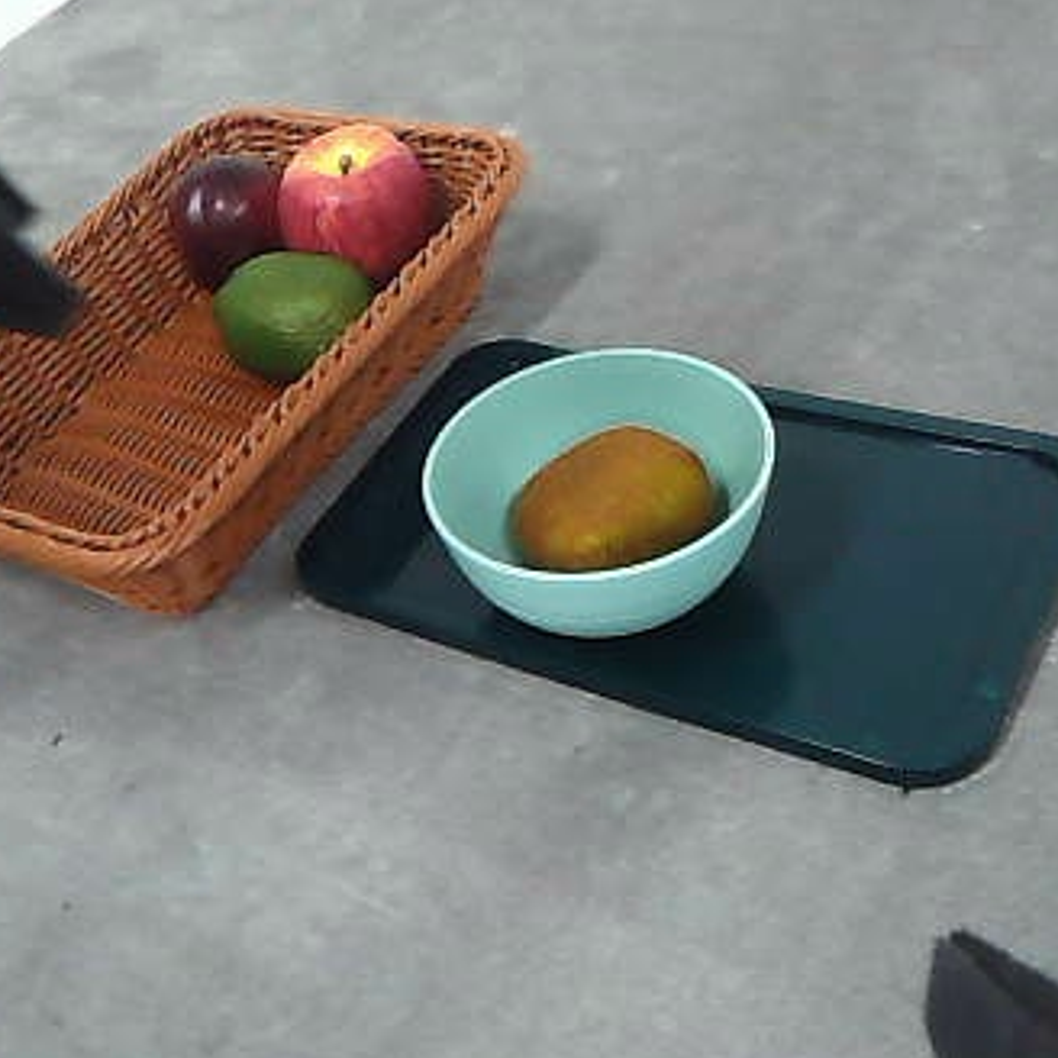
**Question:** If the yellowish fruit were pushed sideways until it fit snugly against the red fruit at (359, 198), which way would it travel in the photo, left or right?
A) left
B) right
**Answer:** A

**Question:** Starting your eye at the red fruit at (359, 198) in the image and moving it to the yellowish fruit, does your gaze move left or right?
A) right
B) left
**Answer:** A

